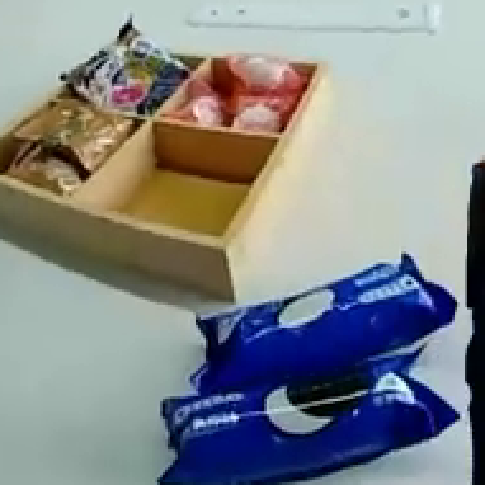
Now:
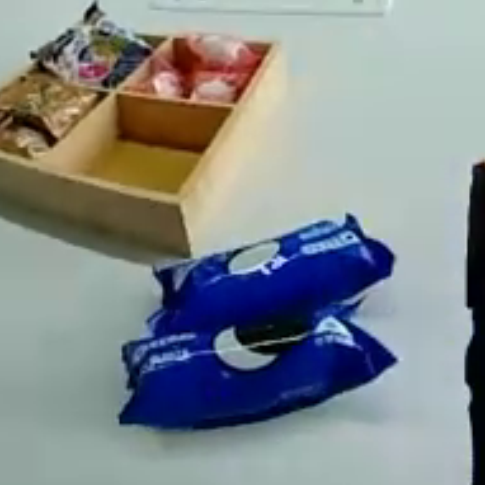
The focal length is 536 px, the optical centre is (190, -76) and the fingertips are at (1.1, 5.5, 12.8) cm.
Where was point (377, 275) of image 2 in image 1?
[437, 322]
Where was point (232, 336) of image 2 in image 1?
[283, 396]
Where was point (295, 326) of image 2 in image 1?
[352, 382]
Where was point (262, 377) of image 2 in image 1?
[316, 439]
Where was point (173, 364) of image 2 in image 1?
[220, 428]
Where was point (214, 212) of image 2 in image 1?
[260, 253]
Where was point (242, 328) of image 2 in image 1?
[294, 387]
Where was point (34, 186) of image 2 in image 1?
[65, 224]
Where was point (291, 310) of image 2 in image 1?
[347, 363]
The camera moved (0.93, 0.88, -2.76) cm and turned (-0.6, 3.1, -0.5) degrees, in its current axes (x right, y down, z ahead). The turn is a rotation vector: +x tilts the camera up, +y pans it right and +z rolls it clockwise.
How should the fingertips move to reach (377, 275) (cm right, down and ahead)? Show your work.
Match in image 1: (437, 322)
Lens distortion: too large to triangulate
Estimated depth ≈ 20.3 cm
Right of the camera ≈ 8.9 cm
Down from the camera ≈ 16.7 cm
Offset = (right, down, depth) - fingertips = (8.9, 16.7, 20.3) - (1.1, 5.5, 12.8) = (7.8, 11.2, 7.5) cm
Would the fingertips close on that exact spot? no
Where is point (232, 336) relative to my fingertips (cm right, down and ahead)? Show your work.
Match in image 1: (283, 396)
Lens distortion: too large to triangulate
Estimated depth ≈ 17.2 cm
Right of the camera ≈ 1.7 cm
Down from the camera ≈ 17.0 cm
Offset = (right, down, depth) - fingertips = (1.7, 17.0, 17.2) - (1.1, 5.5, 12.8) = (0.6, 11.5, 4.4) cm
Would the fingertips close on that exact spot? no
